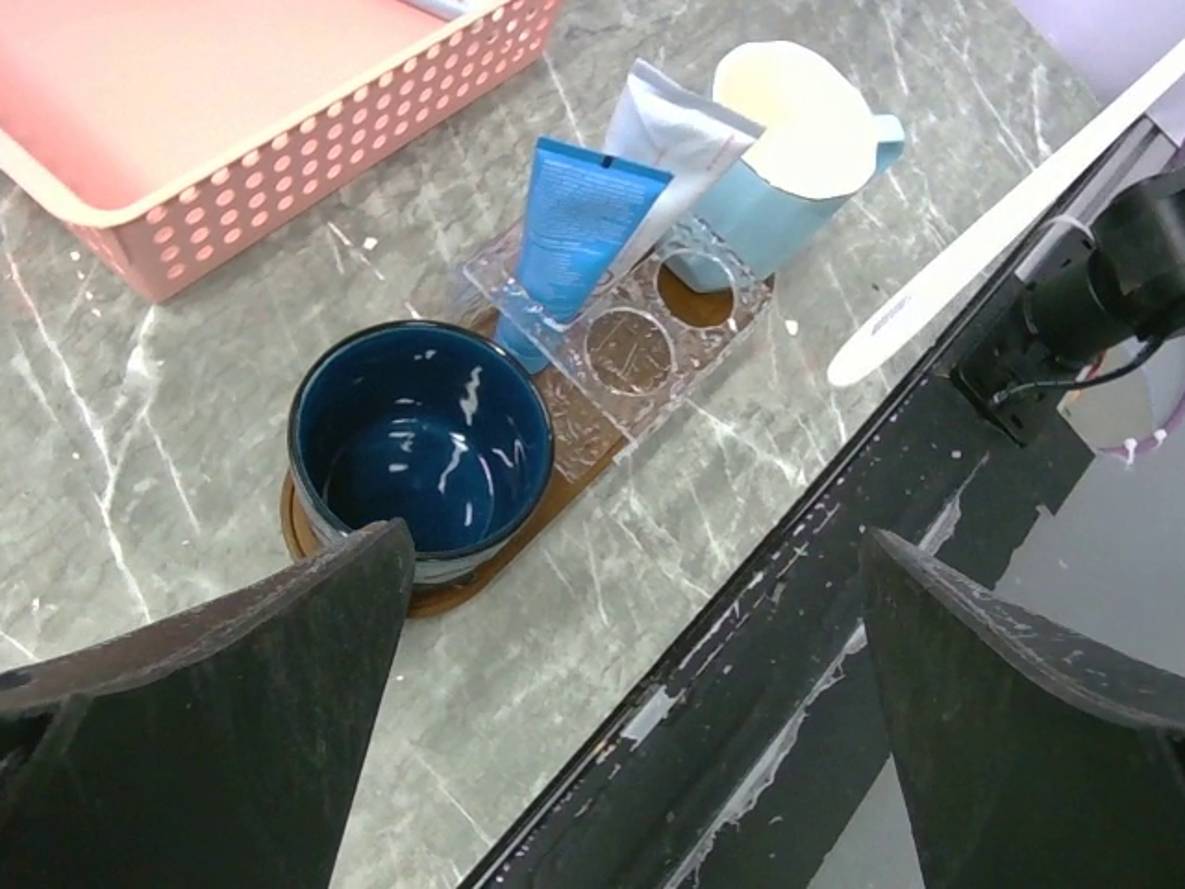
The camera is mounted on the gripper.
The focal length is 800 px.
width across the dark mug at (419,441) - 9 cm
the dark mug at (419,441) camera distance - 35 cm
